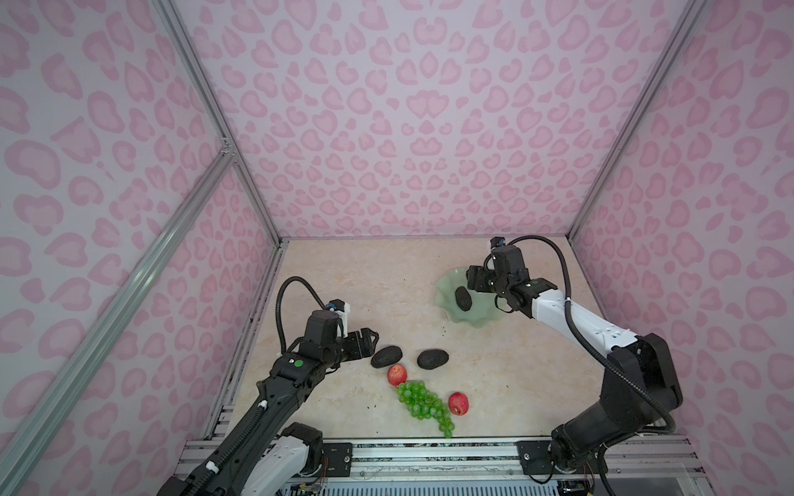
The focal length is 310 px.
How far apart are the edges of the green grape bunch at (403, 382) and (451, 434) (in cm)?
17.2
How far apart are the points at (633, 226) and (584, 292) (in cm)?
25.8
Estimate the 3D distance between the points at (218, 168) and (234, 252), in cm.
26.8
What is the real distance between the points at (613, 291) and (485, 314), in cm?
45.5
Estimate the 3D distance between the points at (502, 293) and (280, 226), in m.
0.906
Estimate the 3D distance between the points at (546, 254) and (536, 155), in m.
0.387
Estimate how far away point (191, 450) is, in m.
0.786
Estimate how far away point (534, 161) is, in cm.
102.0
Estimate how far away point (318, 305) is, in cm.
71.9
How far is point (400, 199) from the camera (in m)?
1.137
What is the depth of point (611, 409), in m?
0.481
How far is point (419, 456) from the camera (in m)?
0.764
